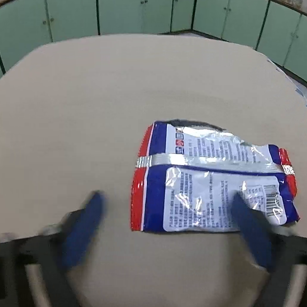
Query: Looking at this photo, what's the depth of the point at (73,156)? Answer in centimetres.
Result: 14.0
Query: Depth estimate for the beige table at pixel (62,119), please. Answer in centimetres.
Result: 16.7
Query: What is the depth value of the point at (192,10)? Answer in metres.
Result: 1.765
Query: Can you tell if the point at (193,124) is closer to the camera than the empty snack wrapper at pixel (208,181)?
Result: no
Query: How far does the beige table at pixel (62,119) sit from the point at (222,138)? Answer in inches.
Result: 6.0
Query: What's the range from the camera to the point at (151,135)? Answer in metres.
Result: 0.139
